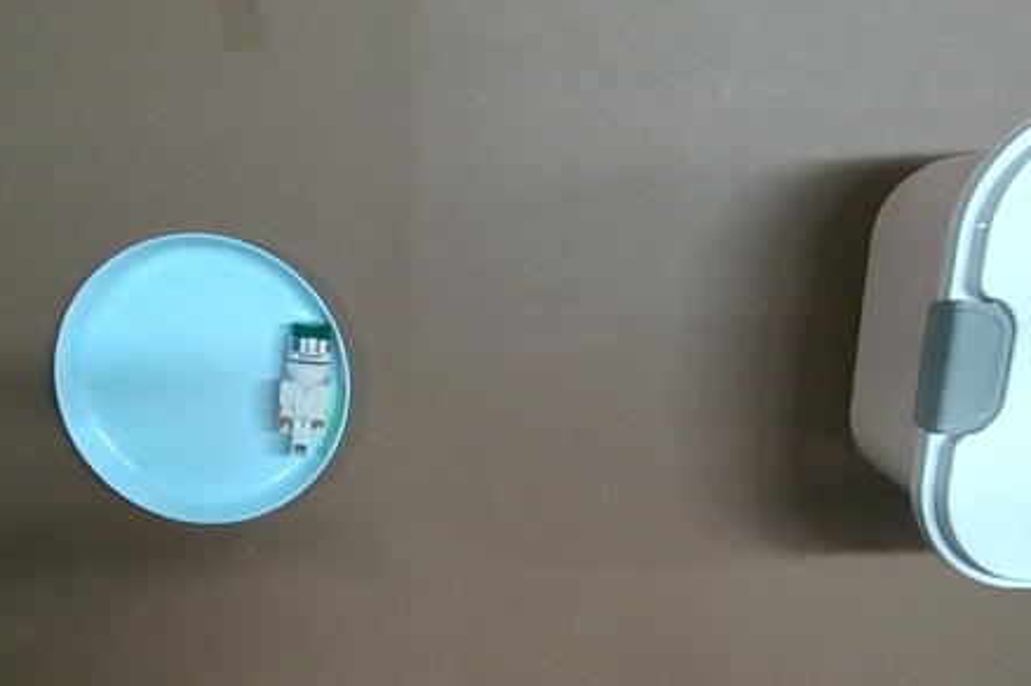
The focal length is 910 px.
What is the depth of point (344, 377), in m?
0.57
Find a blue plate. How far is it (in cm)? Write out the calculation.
Position in the image: (174, 330)
Endpoints: (55, 378), (348, 378)
Apparent size = 348 - 55 = 293 px
Real size ≈ 18.6 cm
Depth = focal length * real size / apparent size = 910 * 18.6 / 293 = 57.8 cm
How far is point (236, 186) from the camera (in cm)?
55.2
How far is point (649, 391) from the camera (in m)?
0.59
